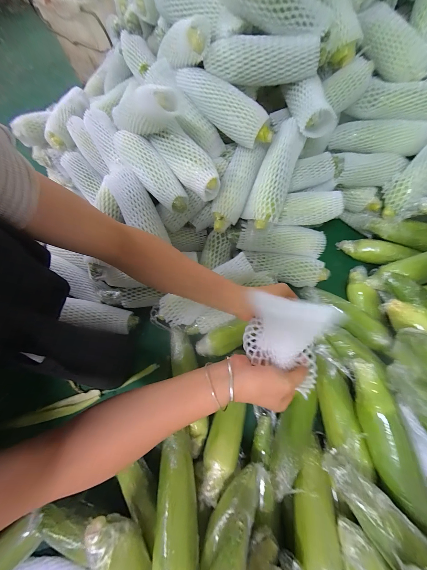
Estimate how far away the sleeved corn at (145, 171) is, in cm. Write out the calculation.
Edge pixels: (118, 131), (184, 210)
True size ≈ 22.1 cm
Size in pixels = √((184 − 118)² + (210 − 131)²) = 103 px
Focal length ≈ 210 px
Depth = focal length × true size ÷ size in pixels = 210 × 22.1 ÷ 103 = 45.1 cm
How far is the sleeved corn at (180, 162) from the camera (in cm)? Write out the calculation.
Edge pixels: (163, 131), (215, 197)
True size ≈ 17.1 cm
Size in pixels = √((215 − 163)² + (197 − 131)²) = 84 px
Depth = focal length × true size ÷ size in pixels = 210 × 17.1 ÷ 84 = 42.8 cm
